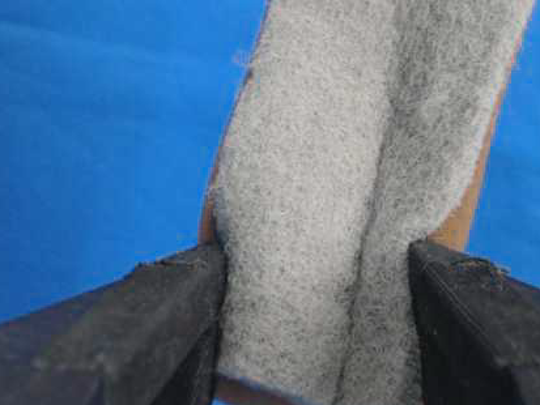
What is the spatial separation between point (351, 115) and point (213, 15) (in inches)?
7.61

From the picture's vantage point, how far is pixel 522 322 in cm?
10.6

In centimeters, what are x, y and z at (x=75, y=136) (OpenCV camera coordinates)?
(-7.3, -2.5, 31.6)

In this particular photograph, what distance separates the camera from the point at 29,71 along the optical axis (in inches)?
12.76

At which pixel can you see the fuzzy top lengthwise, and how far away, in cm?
(362,113), 15.7 cm

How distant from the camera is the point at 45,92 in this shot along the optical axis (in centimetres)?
32.2

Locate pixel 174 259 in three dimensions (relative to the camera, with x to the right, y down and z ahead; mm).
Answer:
(-16, 10, 142)

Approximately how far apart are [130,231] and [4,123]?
6.4 cm

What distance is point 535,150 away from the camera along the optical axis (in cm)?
32.1

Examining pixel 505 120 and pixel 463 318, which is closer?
pixel 463 318

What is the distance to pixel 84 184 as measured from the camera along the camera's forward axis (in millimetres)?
310

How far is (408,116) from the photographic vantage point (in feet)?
0.507

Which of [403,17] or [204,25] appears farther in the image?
[204,25]

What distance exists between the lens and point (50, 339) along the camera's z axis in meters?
0.103

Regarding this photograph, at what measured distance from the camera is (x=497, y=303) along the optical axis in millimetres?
114

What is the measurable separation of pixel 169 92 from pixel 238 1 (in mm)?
49

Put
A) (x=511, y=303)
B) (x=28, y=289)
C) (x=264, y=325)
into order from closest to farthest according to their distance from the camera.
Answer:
1. (x=511, y=303)
2. (x=264, y=325)
3. (x=28, y=289)

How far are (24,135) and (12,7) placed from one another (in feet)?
0.181
